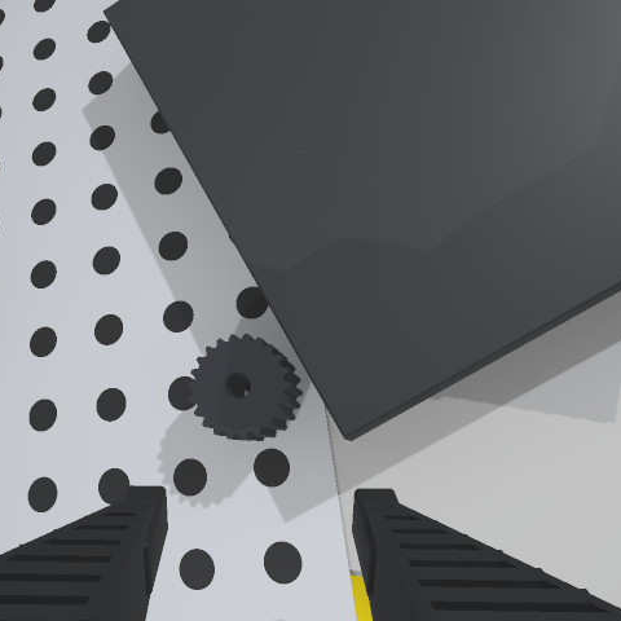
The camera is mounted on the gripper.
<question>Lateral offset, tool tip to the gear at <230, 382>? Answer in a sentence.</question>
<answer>My estimate is 1.0 cm left.</answer>
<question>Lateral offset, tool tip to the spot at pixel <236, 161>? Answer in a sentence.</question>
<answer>My estimate is 0.9 cm left.</answer>
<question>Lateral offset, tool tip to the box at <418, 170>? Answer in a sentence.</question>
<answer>My estimate is 4.8 cm right.</answer>
